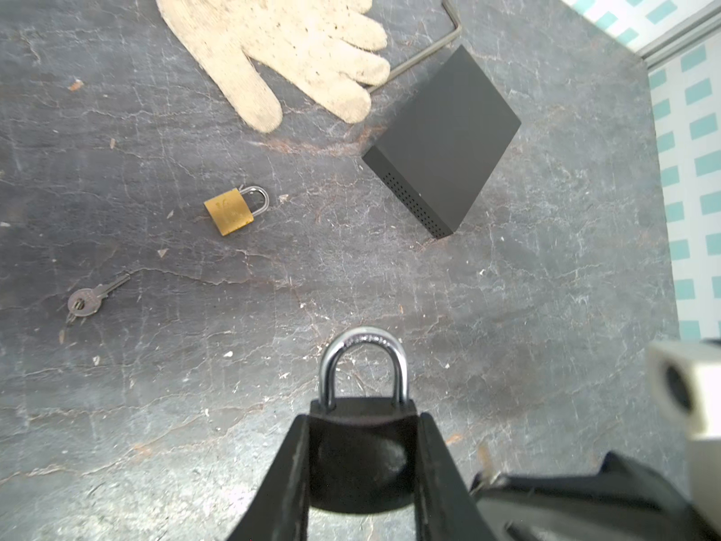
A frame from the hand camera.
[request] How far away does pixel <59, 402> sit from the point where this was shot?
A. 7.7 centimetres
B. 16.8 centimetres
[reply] B
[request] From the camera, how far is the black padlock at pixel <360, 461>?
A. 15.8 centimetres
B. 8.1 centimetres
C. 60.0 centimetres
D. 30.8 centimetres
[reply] B
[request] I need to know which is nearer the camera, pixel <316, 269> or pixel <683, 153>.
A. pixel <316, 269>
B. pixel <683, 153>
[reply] A
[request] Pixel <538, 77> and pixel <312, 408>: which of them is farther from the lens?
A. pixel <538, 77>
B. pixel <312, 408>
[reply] A
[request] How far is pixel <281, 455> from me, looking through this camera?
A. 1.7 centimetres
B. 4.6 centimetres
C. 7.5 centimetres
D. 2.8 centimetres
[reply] C
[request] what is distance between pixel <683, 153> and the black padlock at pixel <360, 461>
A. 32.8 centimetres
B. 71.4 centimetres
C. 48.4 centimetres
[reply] B
